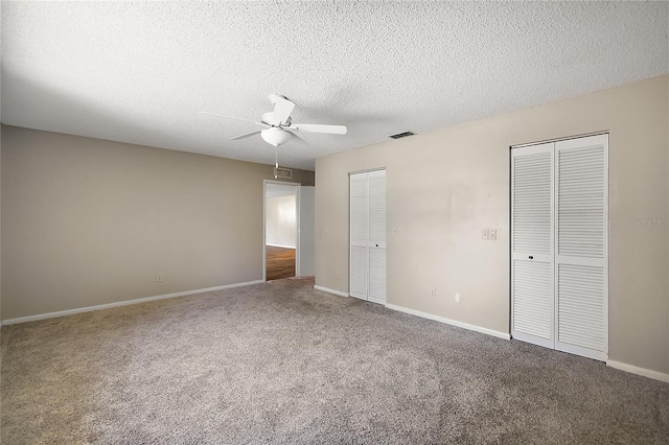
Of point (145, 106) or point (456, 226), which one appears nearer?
point (145, 106)

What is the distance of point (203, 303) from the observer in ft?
14.5

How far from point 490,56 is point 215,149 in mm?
4121

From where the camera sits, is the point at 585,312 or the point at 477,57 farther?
the point at 585,312

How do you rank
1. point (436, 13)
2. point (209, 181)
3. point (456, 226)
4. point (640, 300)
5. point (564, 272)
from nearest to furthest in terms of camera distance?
point (436, 13) < point (640, 300) < point (564, 272) < point (456, 226) < point (209, 181)

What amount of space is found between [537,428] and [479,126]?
2.87 meters

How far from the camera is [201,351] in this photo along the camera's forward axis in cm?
279

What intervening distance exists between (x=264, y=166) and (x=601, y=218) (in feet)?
17.1

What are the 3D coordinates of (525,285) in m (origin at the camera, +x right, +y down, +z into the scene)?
(2.03, 0.67, 3.03)

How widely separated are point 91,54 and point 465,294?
414 centimetres

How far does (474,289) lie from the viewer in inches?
132

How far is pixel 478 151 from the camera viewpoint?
3.31m

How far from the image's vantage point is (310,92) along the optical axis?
2.59m

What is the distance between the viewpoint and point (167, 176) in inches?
186

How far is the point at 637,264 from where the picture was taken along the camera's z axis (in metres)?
2.37

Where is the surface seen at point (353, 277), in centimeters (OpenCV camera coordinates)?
(33, 93, 481)

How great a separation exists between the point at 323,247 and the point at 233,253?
1757 mm

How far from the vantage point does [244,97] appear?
2688 mm

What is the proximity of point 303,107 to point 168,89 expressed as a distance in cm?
122

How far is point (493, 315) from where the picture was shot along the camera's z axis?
3.21 metres

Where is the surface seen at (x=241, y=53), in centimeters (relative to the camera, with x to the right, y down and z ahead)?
(-65, -119, 201)

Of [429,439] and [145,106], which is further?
[145,106]

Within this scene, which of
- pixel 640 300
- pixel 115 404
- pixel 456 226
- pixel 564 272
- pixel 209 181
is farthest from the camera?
pixel 209 181
